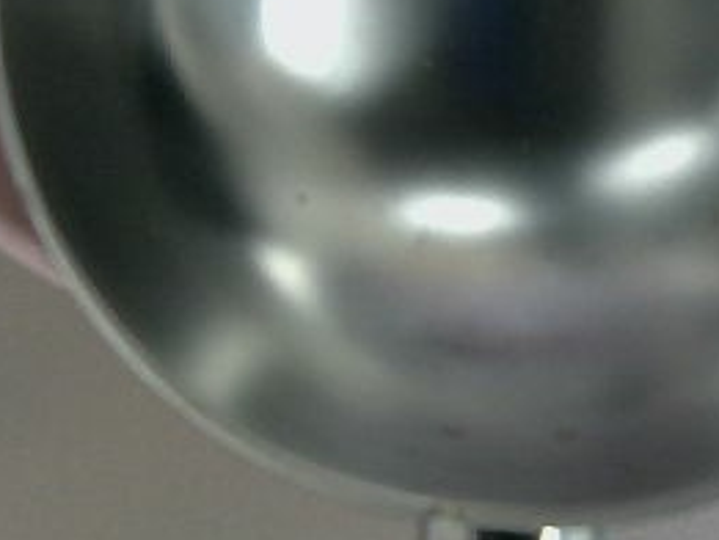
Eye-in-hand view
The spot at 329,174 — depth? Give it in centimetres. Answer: Roughly 11.3 centimetres from the viewpoint.
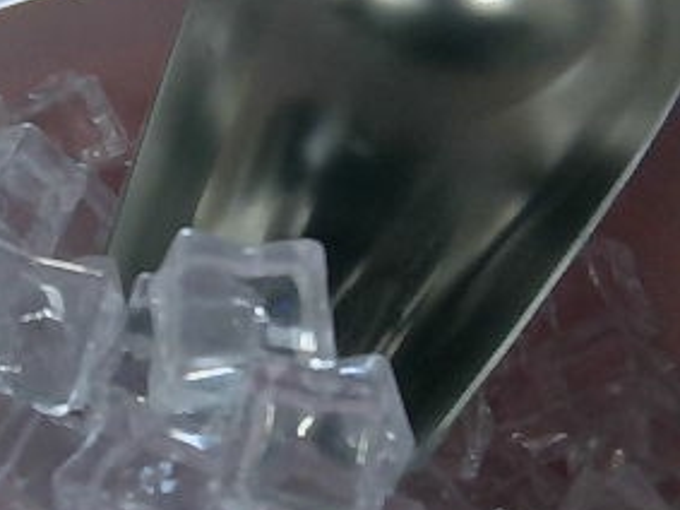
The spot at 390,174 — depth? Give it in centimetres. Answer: Roughly 19.3 centimetres from the viewpoint.
